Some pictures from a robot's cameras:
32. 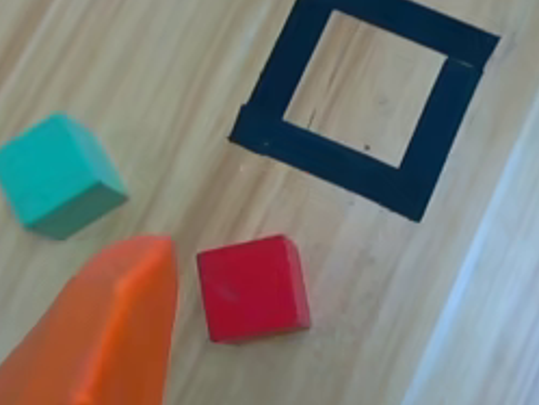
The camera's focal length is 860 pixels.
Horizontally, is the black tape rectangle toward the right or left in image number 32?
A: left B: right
B
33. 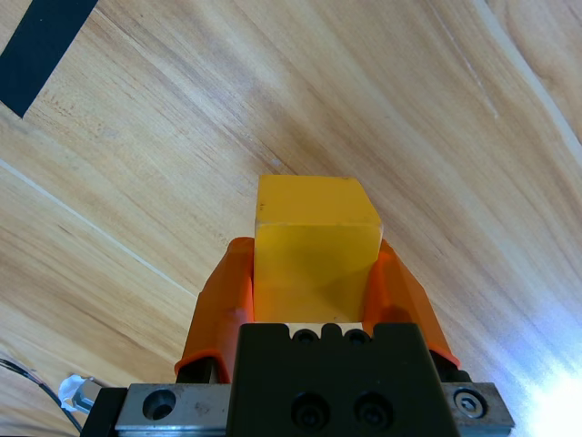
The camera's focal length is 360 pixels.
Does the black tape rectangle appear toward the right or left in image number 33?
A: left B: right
A
